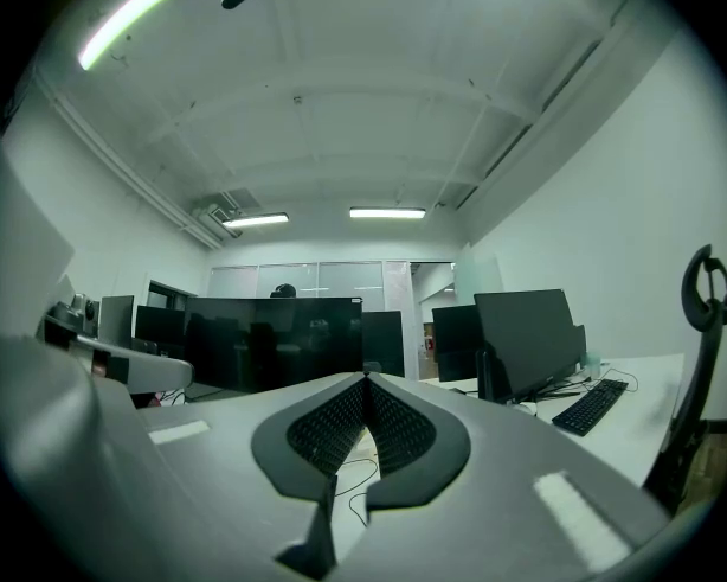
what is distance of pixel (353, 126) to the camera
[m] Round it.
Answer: 1.83 metres
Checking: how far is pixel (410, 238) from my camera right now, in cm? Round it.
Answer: 326 centimetres
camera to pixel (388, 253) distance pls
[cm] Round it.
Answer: 320 centimetres
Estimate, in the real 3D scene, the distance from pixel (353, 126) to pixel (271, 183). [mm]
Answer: 1531 millimetres
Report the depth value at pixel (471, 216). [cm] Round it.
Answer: 292 centimetres
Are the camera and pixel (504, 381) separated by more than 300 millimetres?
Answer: Yep
